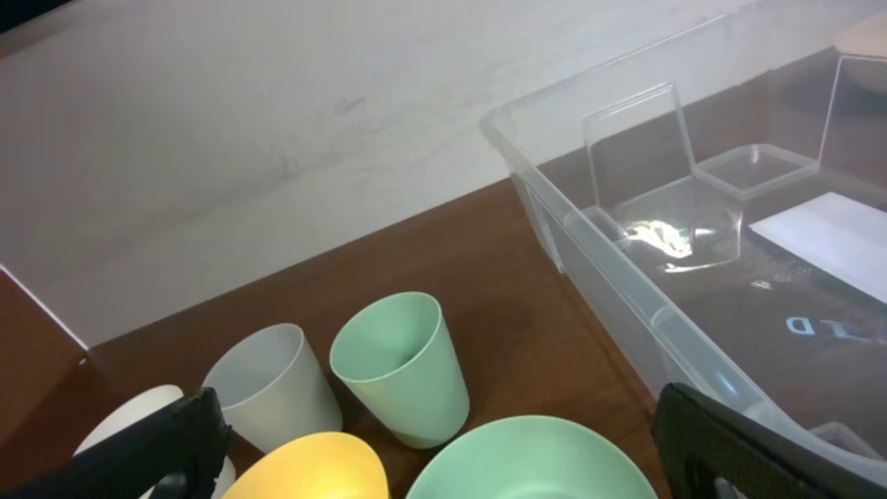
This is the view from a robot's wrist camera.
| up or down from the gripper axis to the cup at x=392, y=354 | down |
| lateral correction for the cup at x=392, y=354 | left |
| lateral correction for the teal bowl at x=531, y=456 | right |
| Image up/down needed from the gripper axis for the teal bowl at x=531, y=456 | down |
